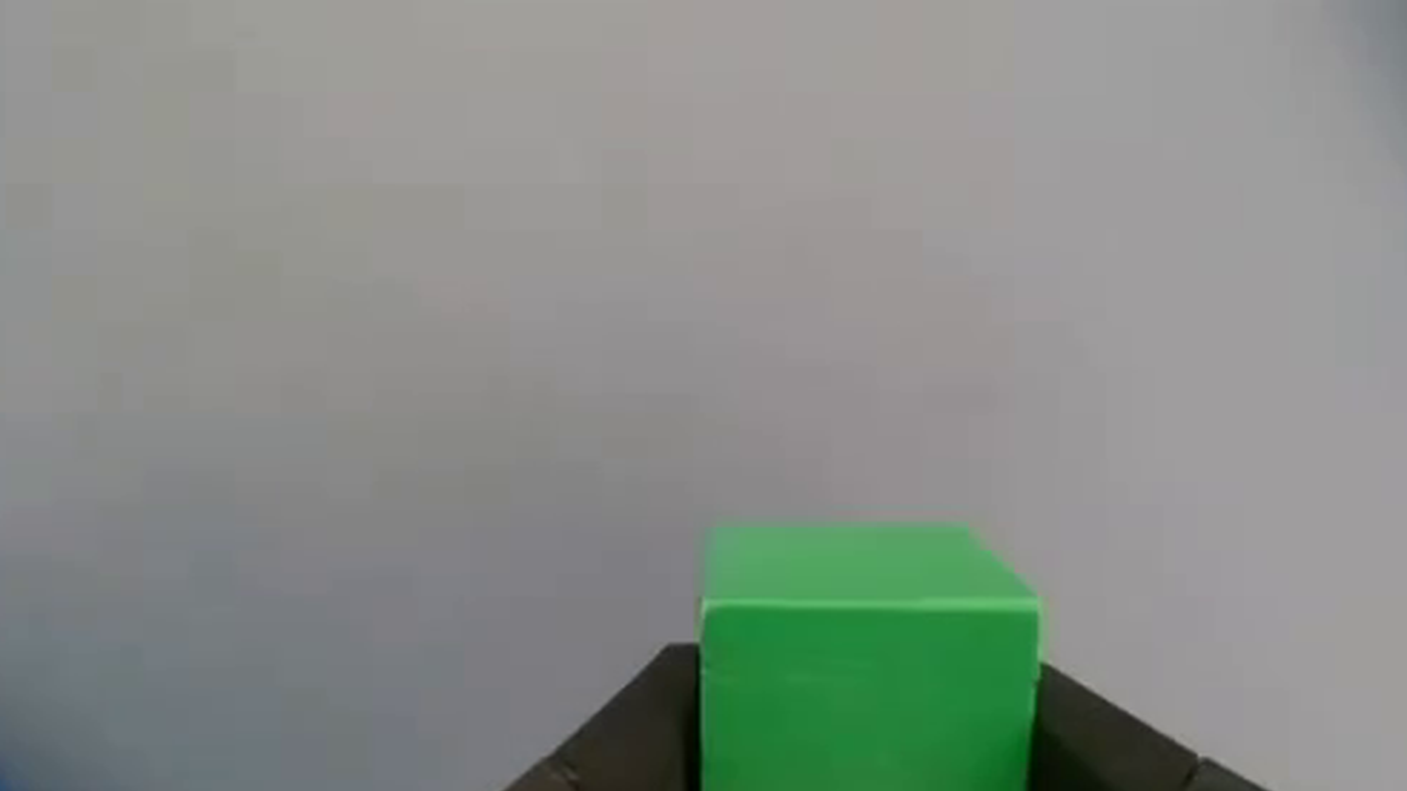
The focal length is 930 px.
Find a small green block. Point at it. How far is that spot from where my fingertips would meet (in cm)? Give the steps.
Where the fingertips would meet: pixel (832, 679), depth ≈ 10.9 cm
Small green block: pixel (869, 620), depth ≈ 7.9 cm
Ahead = object depth - fingertip depth = 7.9 - 10.9 = -3.0 cm
Right of the fingertips ≈ 0.0 cm
Down from the fingertips ≈ -1.0 cm
Total distance = √(ahead² + right² + down²) = √((-3.0)² + 0.0² + (-1.0)²) = 3.2 cm
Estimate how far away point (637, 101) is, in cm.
12.0
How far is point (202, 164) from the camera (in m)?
0.11
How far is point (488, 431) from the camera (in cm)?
12.3
